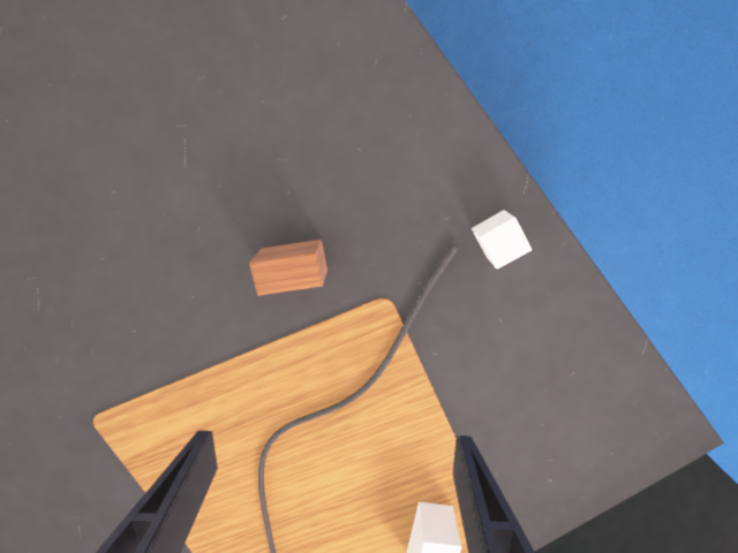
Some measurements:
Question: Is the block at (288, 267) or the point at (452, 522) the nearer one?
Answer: the block at (288, 267)

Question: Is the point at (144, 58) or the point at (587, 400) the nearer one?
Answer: the point at (144, 58)

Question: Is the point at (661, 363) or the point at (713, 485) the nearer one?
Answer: the point at (661, 363)

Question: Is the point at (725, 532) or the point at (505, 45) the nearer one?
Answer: the point at (725, 532)

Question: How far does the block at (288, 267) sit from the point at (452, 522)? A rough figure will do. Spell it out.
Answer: thirty-three centimetres

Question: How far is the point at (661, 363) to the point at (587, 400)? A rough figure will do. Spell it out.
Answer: eight centimetres

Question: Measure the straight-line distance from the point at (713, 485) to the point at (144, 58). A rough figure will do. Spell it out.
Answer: ninety-two centimetres

